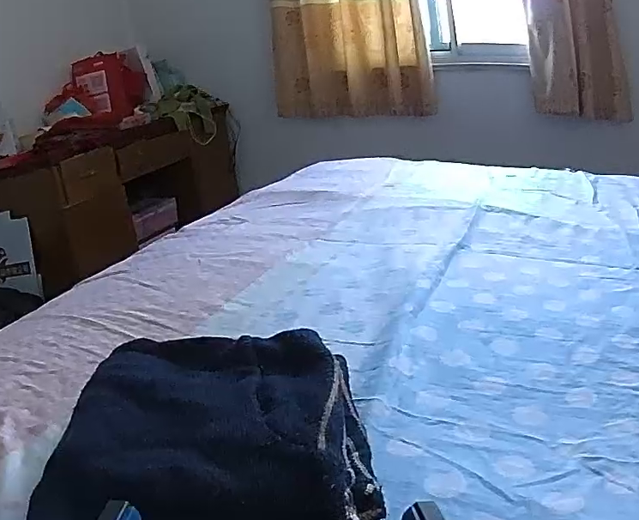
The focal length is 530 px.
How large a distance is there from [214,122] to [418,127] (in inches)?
37.42

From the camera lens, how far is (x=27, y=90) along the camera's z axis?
204.9cm

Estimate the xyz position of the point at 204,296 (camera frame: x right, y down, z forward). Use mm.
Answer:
(-150, 46, 675)

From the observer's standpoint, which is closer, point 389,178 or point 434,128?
point 389,178

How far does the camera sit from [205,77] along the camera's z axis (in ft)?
8.36

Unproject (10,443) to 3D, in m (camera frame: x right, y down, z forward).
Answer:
(-0.280, 0.156, 0.394)

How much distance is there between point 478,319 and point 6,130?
196.9 centimetres

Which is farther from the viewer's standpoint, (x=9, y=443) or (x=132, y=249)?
(x=132, y=249)

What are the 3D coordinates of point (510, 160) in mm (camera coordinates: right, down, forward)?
(789, -439, 2060)

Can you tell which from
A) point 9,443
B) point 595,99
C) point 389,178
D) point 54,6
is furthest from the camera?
point 54,6

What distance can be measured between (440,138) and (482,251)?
1.54 metres

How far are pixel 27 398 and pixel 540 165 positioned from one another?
202.9cm

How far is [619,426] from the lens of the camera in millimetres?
357

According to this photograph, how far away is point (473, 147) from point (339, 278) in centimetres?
163.6

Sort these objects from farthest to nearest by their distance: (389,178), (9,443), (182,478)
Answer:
(389,178) → (9,443) → (182,478)

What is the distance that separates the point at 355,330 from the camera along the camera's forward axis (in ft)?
1.80

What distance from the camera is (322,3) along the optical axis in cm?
214.8

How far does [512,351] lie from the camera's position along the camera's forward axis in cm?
48.4

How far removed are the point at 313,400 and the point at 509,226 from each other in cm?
60.4

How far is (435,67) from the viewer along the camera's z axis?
82.14 inches

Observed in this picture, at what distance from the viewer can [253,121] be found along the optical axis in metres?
2.52

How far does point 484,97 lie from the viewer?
2.03 m

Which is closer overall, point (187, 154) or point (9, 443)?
point (9, 443)
